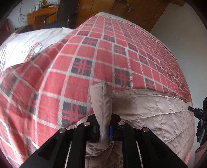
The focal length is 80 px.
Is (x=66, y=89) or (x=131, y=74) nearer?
(x=66, y=89)

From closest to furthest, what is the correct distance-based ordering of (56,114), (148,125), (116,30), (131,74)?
(56,114) < (148,125) < (131,74) < (116,30)

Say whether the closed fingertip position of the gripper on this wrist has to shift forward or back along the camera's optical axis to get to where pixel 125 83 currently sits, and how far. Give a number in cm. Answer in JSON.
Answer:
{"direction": "forward", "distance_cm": 4.3}

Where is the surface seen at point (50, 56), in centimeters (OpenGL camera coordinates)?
(-15.1, 9.2, -17.6)

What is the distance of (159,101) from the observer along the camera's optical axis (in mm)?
188

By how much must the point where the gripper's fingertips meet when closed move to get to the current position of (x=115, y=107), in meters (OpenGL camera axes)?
(0.021, -0.001, -0.011)

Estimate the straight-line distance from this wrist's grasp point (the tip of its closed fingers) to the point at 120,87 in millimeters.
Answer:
61

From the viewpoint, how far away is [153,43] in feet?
1.402

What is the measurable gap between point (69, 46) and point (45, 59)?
0.246ft

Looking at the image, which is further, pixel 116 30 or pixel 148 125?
pixel 116 30

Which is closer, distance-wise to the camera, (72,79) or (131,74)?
(72,79)

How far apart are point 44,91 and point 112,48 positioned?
0.207 meters

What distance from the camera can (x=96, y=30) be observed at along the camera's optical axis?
0.824 ft

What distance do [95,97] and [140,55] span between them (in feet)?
0.815

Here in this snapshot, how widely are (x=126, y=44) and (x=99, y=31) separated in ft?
0.393

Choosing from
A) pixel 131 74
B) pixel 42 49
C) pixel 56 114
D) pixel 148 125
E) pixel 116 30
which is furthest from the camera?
pixel 42 49

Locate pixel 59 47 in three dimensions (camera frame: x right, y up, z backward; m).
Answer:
(-0.150, 0.139, -0.215)

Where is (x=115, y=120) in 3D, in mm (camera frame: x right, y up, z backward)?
(13, -39, -87)

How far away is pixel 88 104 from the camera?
0.431ft

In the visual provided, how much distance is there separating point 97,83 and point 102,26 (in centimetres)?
30.1

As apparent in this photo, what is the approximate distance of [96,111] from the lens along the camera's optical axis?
0.091 m

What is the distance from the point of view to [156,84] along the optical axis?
211 mm

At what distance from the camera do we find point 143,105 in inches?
6.55

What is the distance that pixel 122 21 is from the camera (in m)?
0.443

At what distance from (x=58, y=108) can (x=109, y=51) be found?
0.190m

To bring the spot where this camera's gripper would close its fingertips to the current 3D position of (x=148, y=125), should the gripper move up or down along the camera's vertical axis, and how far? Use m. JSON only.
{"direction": "down", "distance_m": 0.049}

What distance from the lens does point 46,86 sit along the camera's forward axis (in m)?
0.121
